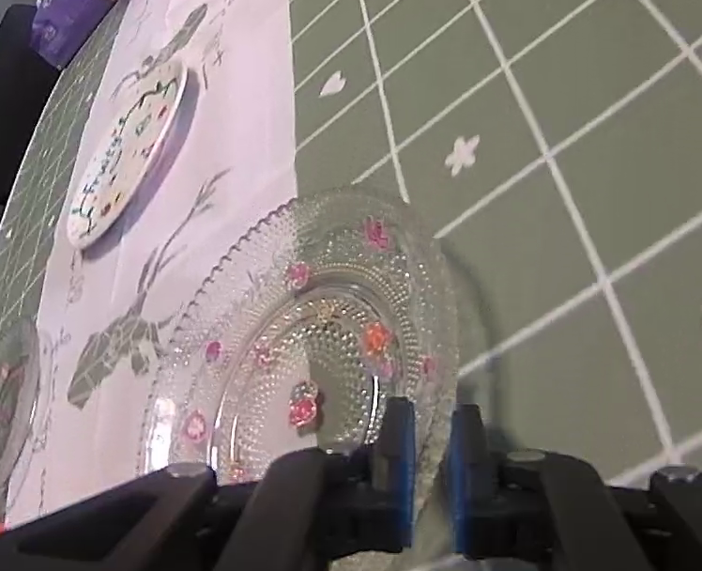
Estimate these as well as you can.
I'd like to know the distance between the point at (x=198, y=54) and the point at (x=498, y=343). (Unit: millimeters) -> About 367 millimetres.
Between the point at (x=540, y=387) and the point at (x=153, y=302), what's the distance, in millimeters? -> About 226 millimetres.
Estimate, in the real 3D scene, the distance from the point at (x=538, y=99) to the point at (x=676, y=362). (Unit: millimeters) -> About 98 millimetres.
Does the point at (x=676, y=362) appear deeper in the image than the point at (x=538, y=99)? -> No.
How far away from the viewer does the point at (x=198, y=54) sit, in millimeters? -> About 463 millimetres.
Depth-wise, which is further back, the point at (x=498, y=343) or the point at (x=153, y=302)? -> The point at (x=153, y=302).
